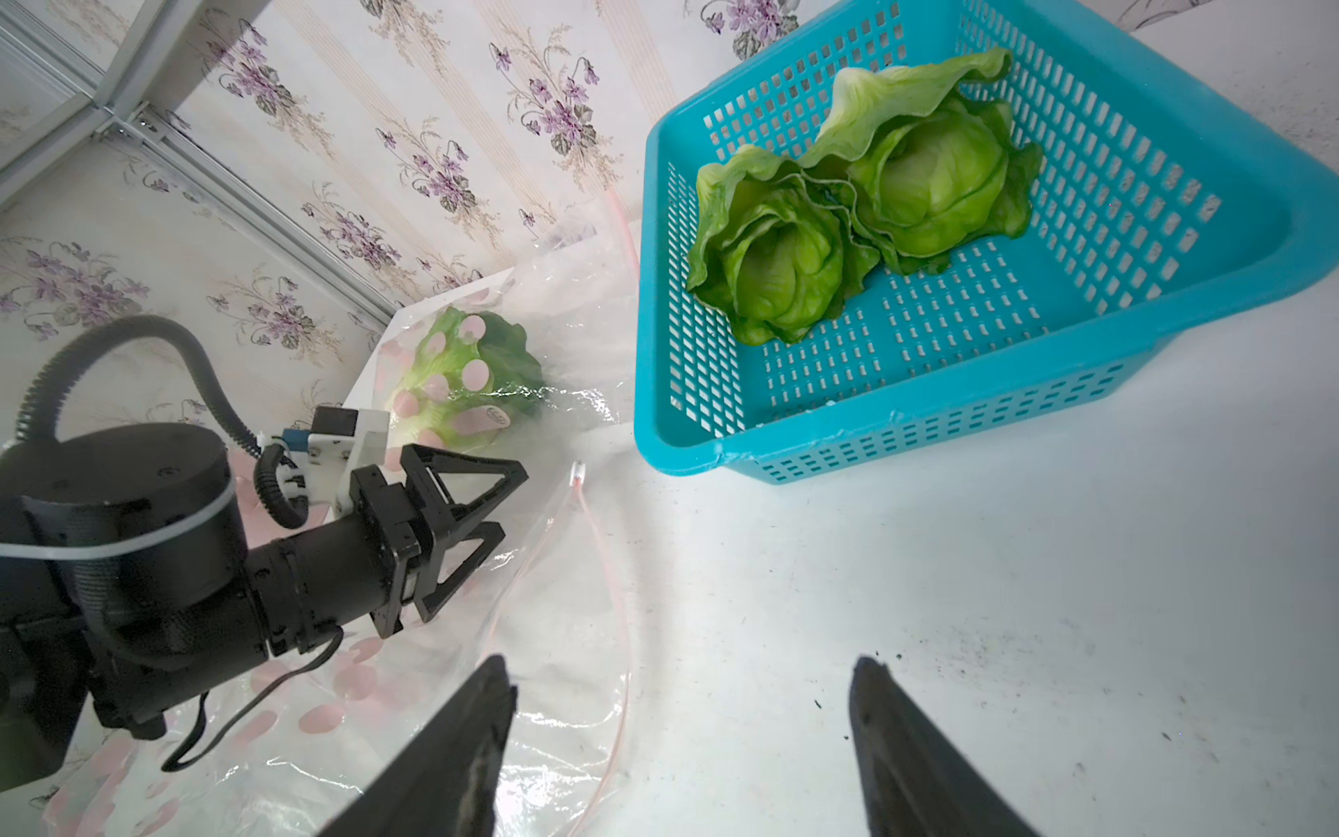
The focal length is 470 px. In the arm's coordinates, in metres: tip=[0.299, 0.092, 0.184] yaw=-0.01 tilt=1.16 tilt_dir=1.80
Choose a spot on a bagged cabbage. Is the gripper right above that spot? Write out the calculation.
Bagged cabbage: pixel (507, 357)
Going straight down, the gripper lands at: (856, 745)
Gap right in the image ≈ -0.234 m
Gap up in the image ≈ 0.277 m
Image right, in the arm's axes = (cos(yaw), sin(yaw)) = (cos(-0.01), sin(-0.01)) = (1.000, -0.010)
Image up, in the arm's axes = (-sin(yaw), cos(yaw)) = (0.010, 1.000)
Move = gap right · image right + gap up · image up = -0.234 · (1.000, -0.010) + 0.277 · (0.010, 1.000) = (-0.231, 0.279) m
New position = tip + move = (0.299, 0.092) + (-0.231, 0.279) = (0.068, 0.371) m
Length of the move = √((-0.231)² + 0.279²) = 0.362 m
Lined up (within 0.02 m)? 0.362 ≥ 0.02, so no
